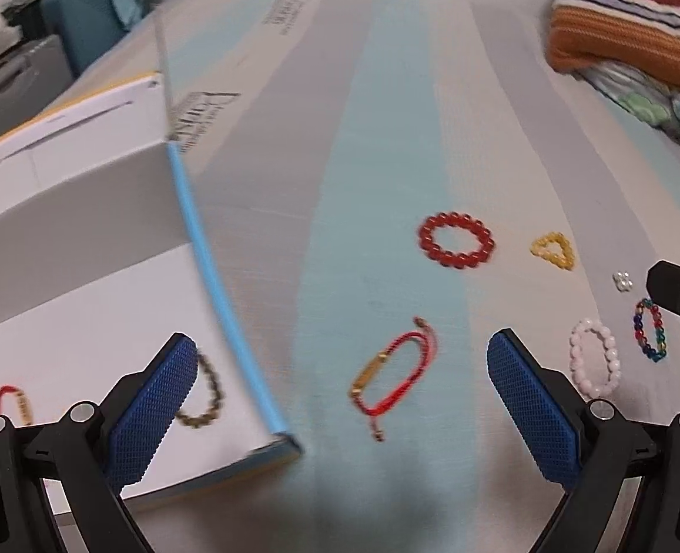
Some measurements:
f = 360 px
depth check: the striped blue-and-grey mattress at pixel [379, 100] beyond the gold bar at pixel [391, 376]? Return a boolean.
True
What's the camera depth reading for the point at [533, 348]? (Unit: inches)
11.0
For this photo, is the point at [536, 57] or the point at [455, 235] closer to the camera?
point at [455, 235]
